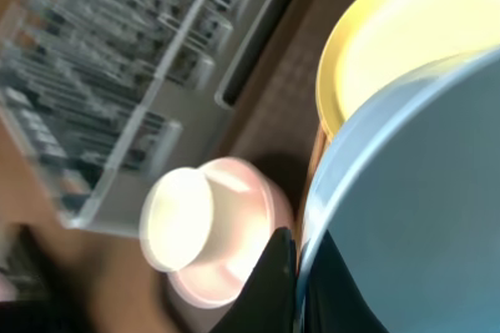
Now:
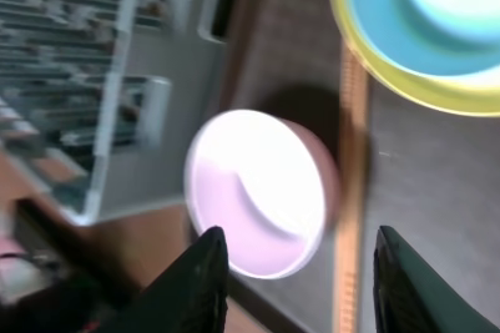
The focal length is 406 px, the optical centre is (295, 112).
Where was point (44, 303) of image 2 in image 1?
[9, 314]
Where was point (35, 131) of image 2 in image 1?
[62, 155]
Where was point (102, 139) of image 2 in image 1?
[116, 154]
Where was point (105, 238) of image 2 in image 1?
[85, 267]
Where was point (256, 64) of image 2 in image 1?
[252, 130]
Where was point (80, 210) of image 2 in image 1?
[76, 213]
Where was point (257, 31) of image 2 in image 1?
[259, 106]
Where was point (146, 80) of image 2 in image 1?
[163, 121]
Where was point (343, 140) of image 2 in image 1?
[304, 200]
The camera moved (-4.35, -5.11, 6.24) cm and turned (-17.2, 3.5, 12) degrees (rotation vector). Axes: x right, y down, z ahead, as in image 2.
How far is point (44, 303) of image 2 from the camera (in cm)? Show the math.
Same point in image 1: (9, 314)
Lens distortion: small
With the camera's turn undone = (9, 314) rotated by (17.2, -3.5, -12) degrees = (39, 235)
Shift in y = 235 − 303 = -68 px
Pixels from centre = 235 − 112 = 123 px
Depth = (focal length × move down − pixels from centre × move ahead) ÷ shift = (406 × (-5.11) − 123 × 6.24) ÷ (-68) = (-2074.66 − 767.52) ÷ (-68) = -2842.18 ÷ (-68) = 41.8 cm
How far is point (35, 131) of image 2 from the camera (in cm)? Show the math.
Same point in image 1: (62, 155)
Lens distortion: small
With the camera's turn undone = (62, 155) rotated by (17.2, -3.5, -12) degrees = (31, 85)
Shift in y = 85 − 131 = -46 px
Pixels from centre = 85 − 112 = -27 px
Depth = (focal length × move down − pixels from centre × move ahead) ÷ shift = (406 × (-5.11) − (-27) × 6.24) ÷ (-46) = (-2074.66 − (-168.48)) ÷ (-46) = -1906.18 ÷ (-46) = 41.4 cm
